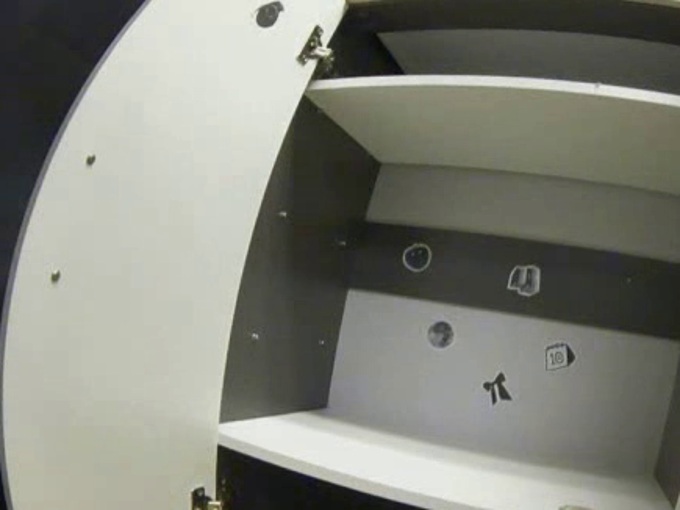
With the spot at pixel x=449, y=498 set to zero depth, the spot at pixel x=591, y=243 sits at 220mm.
Between the spot at pixel x=579, y=114 and the spot at pixel x=407, y=294, the object deeper in the scene is the spot at pixel x=407, y=294.
Seen from the camera, the spot at pixel x=393, y=158 lies at a depth of 740mm.
A string stretched from the spot at pixel x=393, y=158 to the spot at pixel x=522, y=107 would measure 276mm.
